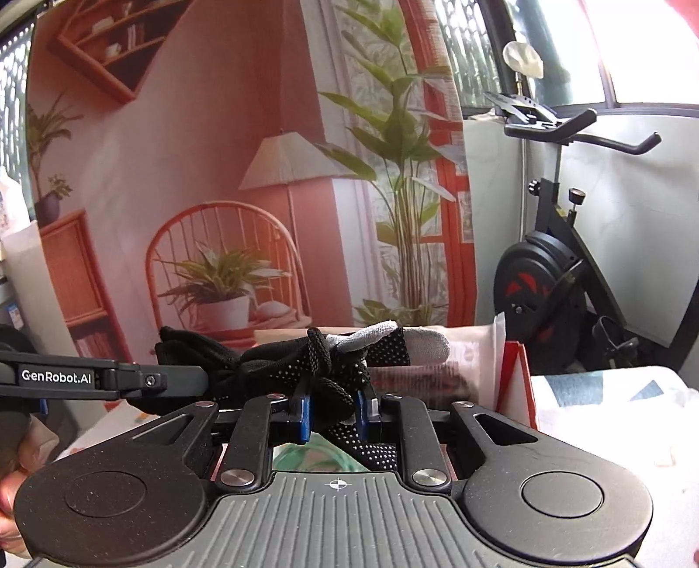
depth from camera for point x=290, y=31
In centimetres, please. Around 60.7cm.
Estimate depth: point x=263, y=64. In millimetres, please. Around 633mm.
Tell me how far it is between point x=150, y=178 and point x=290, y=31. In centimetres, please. Around 52.0cm.
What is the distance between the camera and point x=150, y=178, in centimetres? Around 68.2cm.
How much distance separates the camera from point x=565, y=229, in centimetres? Around 77.4cm.
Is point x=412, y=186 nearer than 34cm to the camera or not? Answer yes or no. No.
